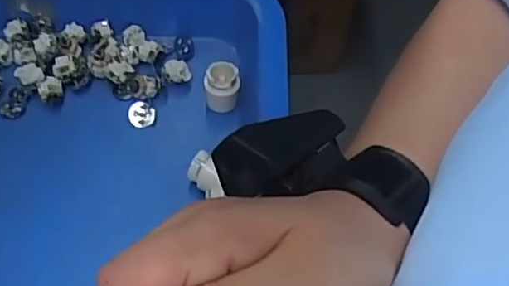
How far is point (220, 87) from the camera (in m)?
0.346
